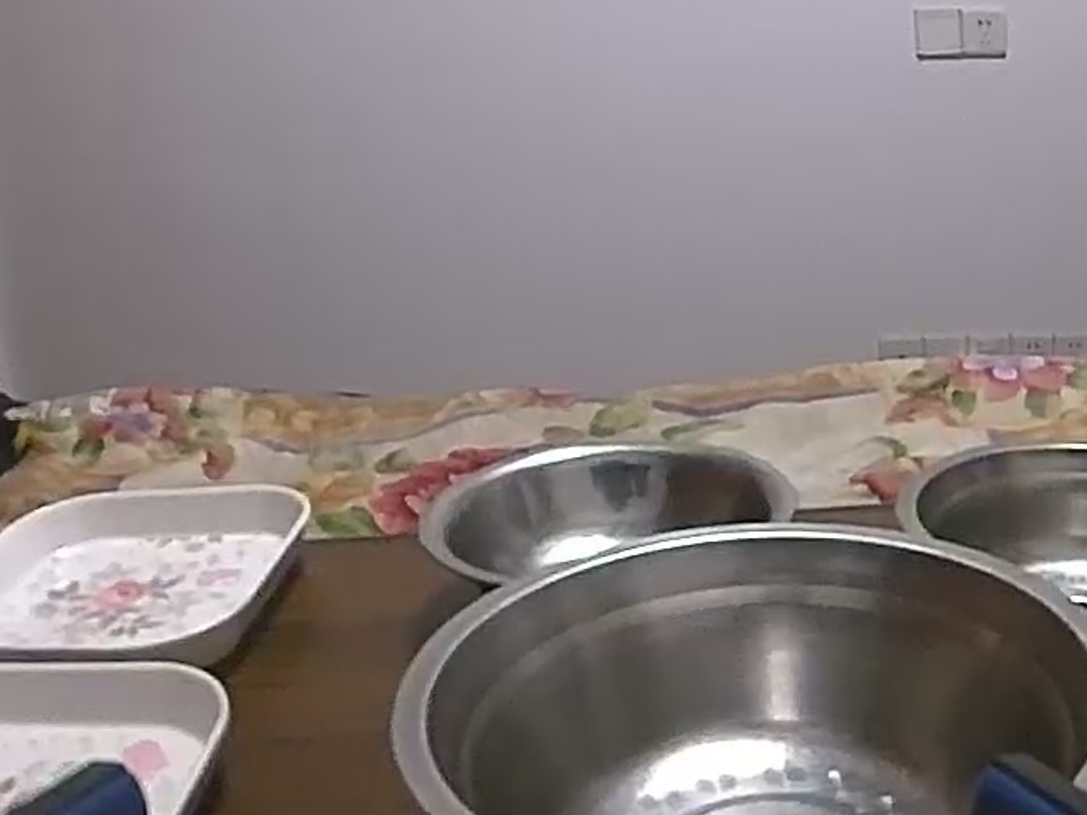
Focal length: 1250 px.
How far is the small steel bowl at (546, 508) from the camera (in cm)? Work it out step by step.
Actual size ≈ 12.4 cm
Opposite edges: (423, 540), (761, 461)
Size in the image = √((761 - 423)² + (540 - 461)²) = 347 px
Distance = focal length · actual size / size in the image = 1250 · 12.4 / 347 = 44.7 cm
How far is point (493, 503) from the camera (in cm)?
45.6
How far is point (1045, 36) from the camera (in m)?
1.951
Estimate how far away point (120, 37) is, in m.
2.096
